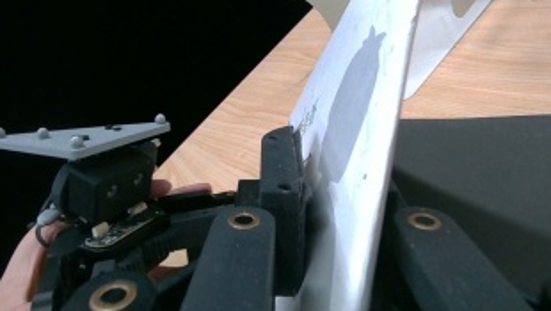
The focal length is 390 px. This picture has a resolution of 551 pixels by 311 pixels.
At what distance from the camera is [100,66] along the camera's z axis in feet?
2.660

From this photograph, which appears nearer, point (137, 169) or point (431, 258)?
point (431, 258)

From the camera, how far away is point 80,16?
0.774 metres

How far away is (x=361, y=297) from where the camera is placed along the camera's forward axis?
2.50 inches

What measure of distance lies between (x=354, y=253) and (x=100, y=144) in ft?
0.562

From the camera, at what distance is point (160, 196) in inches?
9.91

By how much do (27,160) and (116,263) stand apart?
76.1cm

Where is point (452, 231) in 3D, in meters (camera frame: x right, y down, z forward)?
(0.032, 0.014, 0.070)

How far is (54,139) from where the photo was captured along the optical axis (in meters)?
0.212

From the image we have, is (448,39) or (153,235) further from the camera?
(448,39)

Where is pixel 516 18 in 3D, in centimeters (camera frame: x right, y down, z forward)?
(18.0, -10.2, 28.0)

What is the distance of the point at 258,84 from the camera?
515 millimetres

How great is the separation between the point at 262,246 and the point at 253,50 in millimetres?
896

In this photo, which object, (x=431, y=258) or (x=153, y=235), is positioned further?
(x=153, y=235)

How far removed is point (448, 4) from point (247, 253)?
365 mm

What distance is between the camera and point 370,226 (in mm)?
68

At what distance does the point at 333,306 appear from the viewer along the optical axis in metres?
0.068

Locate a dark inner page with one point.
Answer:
(516, 180)
